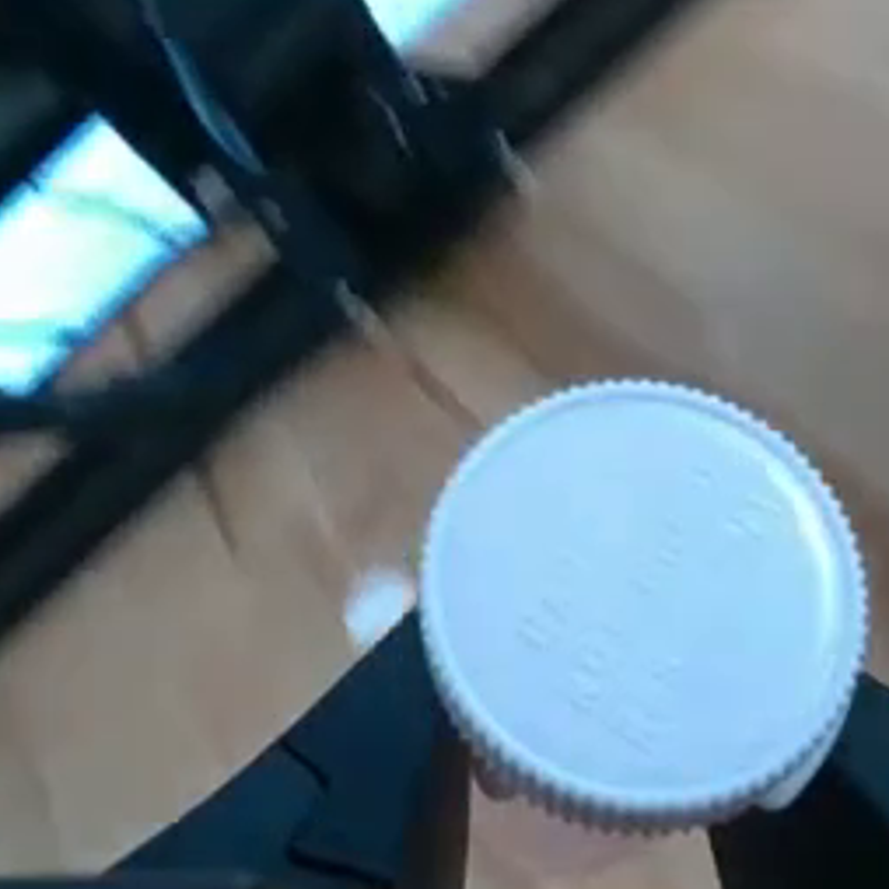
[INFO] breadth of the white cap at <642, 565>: 2.7 centimetres
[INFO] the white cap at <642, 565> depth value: 6.9 centimetres
